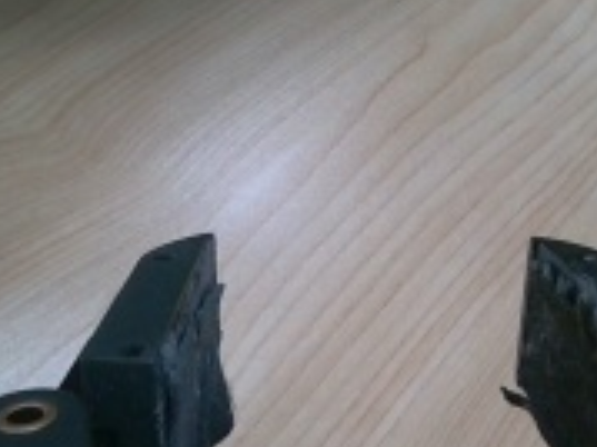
Question: What's farther from the viewpoint: pixel (421, 265) or pixel (321, 415)? Tell me briefly.
Answer: Pixel (421, 265).

Question: What's farther from the viewpoint: pixel (481, 295) or pixel (155, 351)? Tell me briefly.
Answer: Pixel (481, 295).

Question: Let me know the depth of pixel (321, 181). Report lengths in centimetres. Tell me briefly.
Answer: Close to 23.0 centimeters.

Question: Quick check: how far is pixel (155, 351) from pixel (321, 181)? Report lengths in centimetres. Tell me briefly.
Answer: Best guess: 16.0 centimeters.

Question: how far away is pixel (231, 65) from the camera in this shot
Report lengths in centimetres. Tell me briefly.
Answer: Maybe 24.0 centimeters.

Question: what is distance of pixel (141, 118) to the camera
Report lengths in centimetres. Answer in a sentence.
Answer: I'd say 21.8 centimeters.

